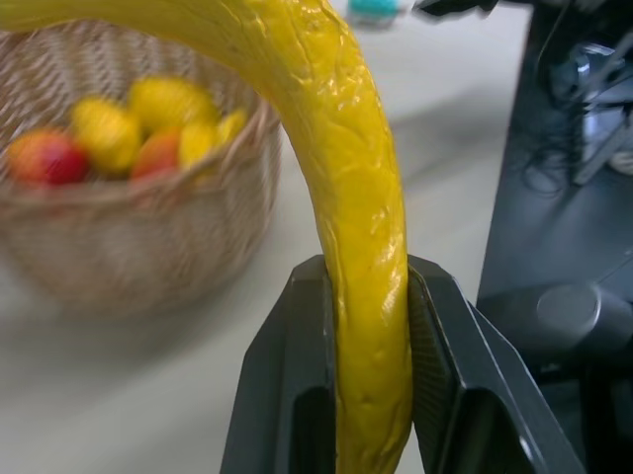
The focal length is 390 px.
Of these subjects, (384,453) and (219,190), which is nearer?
(384,453)

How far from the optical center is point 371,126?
0.08m

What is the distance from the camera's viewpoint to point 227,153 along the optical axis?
170 mm

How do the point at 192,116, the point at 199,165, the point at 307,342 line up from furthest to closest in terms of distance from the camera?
the point at 192,116 > the point at 199,165 > the point at 307,342

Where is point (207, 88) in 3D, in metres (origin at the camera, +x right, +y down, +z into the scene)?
(-0.084, -0.116, 0.301)

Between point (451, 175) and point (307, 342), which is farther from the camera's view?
point (451, 175)

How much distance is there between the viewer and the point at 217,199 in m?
0.19

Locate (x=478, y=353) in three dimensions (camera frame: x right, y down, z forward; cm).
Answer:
(2.5, 1.8, 6.0)

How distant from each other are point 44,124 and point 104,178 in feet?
0.19

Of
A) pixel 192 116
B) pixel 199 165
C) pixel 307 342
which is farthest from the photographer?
pixel 192 116

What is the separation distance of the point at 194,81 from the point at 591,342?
416 millimetres

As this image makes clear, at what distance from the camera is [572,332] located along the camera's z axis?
36.6 centimetres

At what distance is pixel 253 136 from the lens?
0.17 metres

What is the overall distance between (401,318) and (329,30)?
0.06 metres

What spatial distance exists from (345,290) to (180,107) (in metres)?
0.25

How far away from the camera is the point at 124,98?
12.00 inches

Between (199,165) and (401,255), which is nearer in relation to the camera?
(401,255)

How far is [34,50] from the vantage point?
0.821 feet

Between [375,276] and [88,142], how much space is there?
248mm

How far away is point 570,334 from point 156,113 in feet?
1.34

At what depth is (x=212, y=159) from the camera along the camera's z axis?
168mm

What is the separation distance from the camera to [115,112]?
0.872 ft

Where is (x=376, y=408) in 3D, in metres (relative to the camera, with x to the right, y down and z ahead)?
(0.011, 0.031, 0.071)
